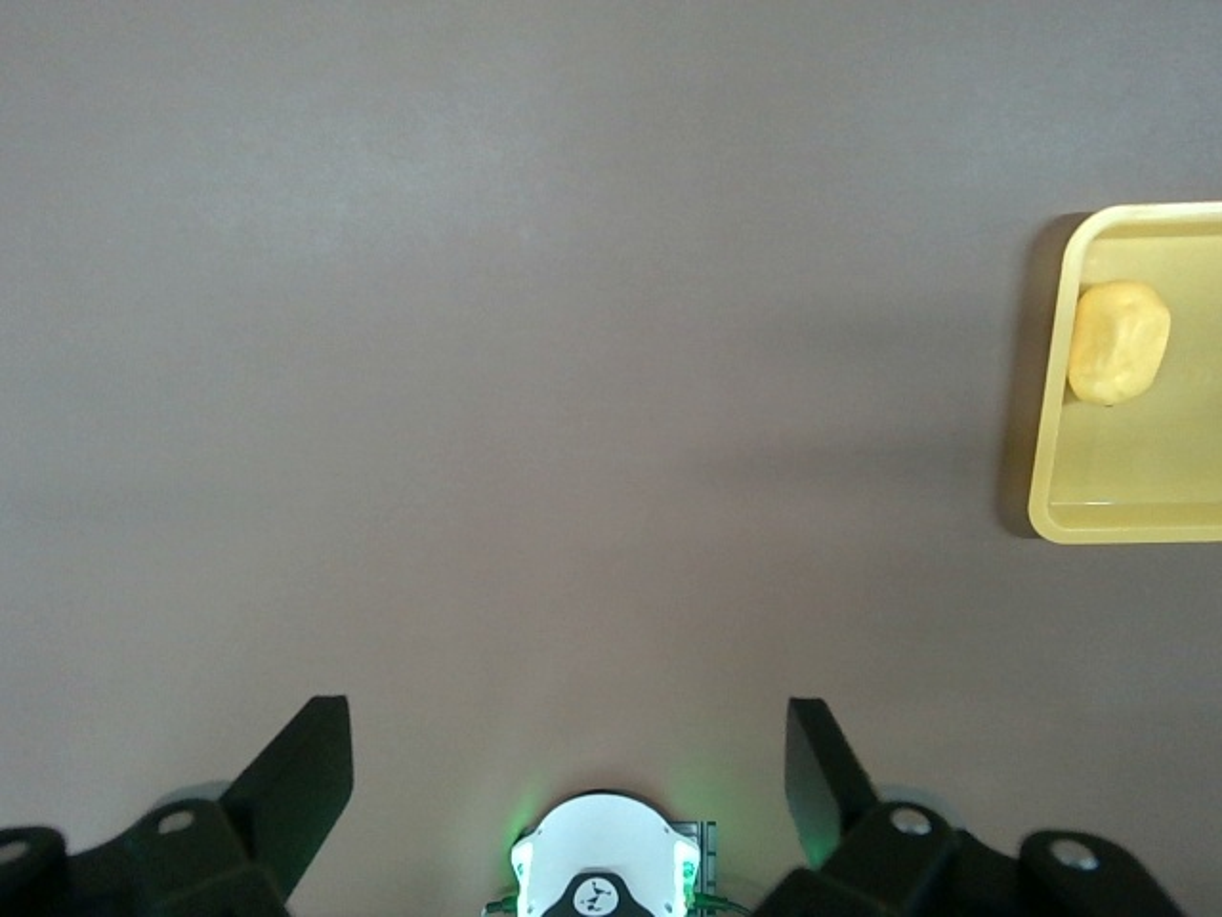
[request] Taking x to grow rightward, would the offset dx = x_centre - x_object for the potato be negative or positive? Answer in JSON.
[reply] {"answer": "negative"}
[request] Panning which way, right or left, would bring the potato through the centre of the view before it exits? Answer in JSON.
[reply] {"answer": "right"}
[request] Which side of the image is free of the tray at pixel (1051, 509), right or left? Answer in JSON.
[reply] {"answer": "left"}
